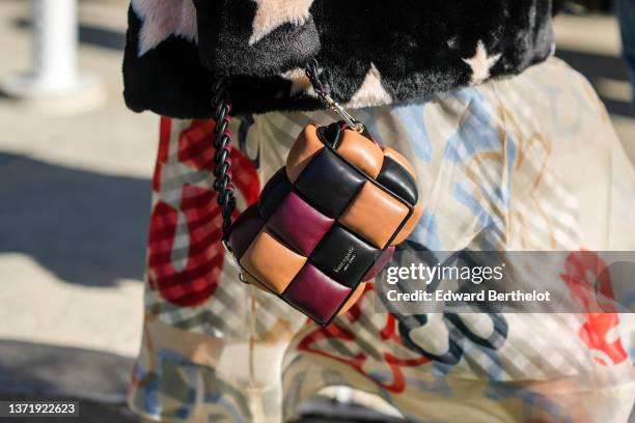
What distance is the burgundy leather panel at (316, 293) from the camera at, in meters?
Roughly 1.42 m
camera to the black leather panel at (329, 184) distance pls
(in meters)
Roughly 1.40 m
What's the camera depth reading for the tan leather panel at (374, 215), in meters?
Roughly 1.40 m
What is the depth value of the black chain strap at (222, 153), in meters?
Roughly 1.46 m
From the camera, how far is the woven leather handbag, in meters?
Roughly 1.41 m
